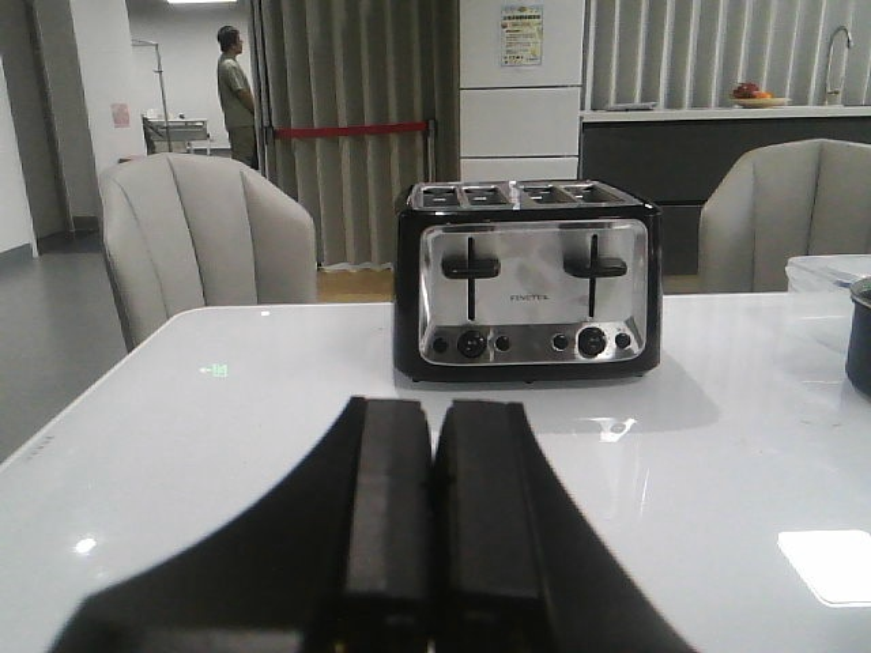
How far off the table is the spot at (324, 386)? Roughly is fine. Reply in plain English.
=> It's 0.00 m up.
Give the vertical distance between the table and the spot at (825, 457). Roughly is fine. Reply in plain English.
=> It's 0.00 m up.
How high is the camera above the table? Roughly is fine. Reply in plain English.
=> It's 0.27 m up.
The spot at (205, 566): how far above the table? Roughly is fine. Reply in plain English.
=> It's 0.22 m up.
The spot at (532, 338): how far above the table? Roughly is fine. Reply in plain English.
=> It's 0.05 m up.
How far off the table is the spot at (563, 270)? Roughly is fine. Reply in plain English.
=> It's 0.12 m up.
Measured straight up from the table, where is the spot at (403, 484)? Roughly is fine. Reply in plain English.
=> It's 0.22 m up.
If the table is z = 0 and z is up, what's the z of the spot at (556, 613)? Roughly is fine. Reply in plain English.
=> It's 0.22 m up.
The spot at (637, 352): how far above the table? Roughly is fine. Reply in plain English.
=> Its height is 0.04 m.
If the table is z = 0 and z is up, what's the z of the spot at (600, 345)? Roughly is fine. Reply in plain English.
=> It's 0.04 m up.
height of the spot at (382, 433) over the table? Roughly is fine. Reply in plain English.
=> Its height is 0.22 m.
